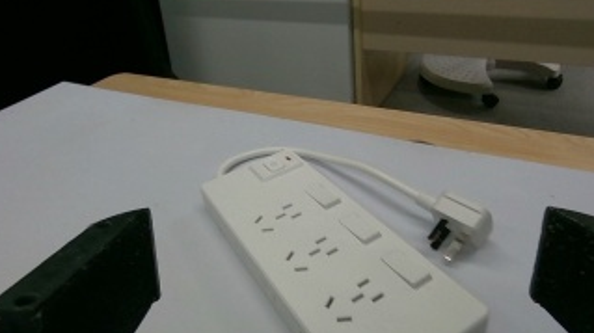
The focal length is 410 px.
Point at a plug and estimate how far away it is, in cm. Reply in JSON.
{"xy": [464, 218], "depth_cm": 25.7}
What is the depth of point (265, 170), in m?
0.332
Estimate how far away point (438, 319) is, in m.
0.209
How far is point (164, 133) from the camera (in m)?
0.458
